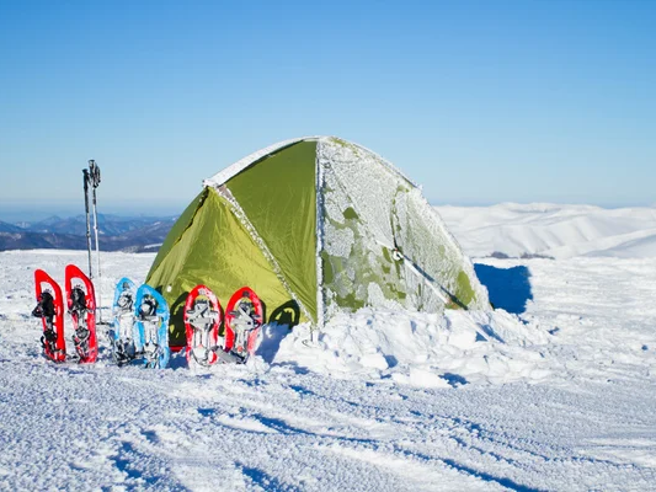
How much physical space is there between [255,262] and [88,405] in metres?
3.73

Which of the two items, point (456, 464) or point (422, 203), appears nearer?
point (456, 464)

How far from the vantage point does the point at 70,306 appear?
23.5 ft

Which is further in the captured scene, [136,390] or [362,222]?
[362,222]

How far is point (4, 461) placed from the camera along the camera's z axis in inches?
161

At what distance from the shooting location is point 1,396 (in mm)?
5581

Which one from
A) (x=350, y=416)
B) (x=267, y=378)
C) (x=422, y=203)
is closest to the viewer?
(x=350, y=416)

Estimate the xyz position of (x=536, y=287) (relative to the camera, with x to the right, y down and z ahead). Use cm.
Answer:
(549, 109, 1459)

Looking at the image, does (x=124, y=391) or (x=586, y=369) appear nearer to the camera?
(x=124, y=391)

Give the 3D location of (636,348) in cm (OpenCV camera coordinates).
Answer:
(474, 158, 851)

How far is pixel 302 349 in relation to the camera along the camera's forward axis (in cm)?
750

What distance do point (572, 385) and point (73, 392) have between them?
5695 millimetres

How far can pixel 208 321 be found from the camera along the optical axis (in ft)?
23.1

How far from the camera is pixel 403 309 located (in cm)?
883

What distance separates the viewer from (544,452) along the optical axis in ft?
14.9

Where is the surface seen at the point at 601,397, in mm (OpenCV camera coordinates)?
(3051, 1699, 6184)

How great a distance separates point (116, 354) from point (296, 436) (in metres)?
3.23

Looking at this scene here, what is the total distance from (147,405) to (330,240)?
4.09 m

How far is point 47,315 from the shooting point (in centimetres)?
711

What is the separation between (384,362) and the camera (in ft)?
23.4

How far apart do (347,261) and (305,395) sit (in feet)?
10.4

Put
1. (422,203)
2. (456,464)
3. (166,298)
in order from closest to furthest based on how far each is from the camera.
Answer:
1. (456,464)
2. (166,298)
3. (422,203)

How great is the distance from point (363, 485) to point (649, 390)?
442 cm
